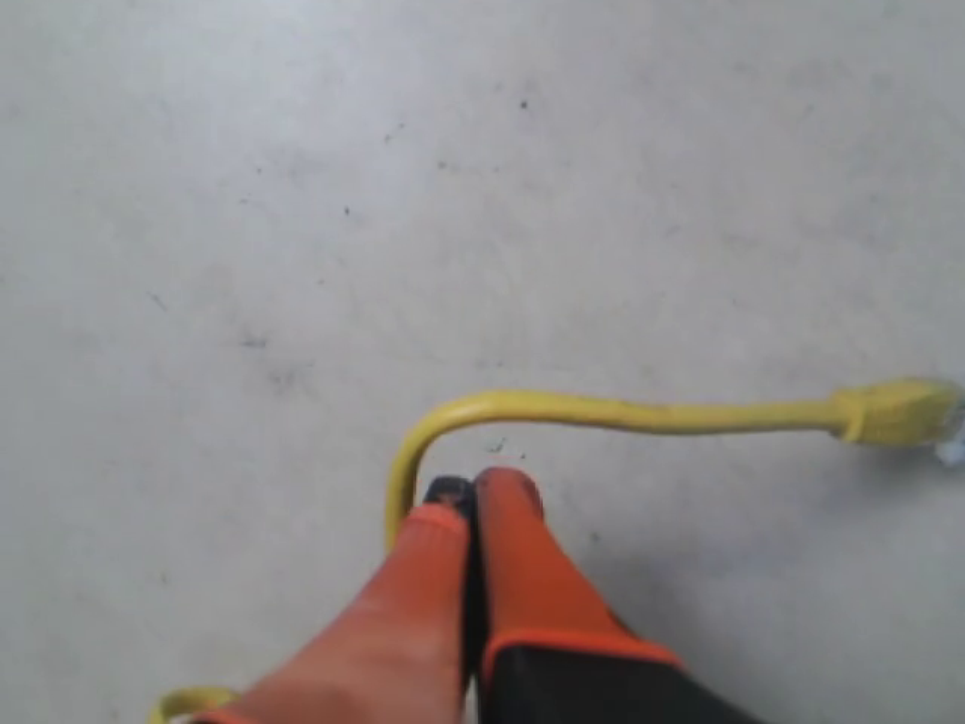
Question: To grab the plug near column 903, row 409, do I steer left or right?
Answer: For the plug near column 903, row 409, it's right.

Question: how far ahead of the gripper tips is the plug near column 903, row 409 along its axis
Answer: Roughly 2.6 cm.

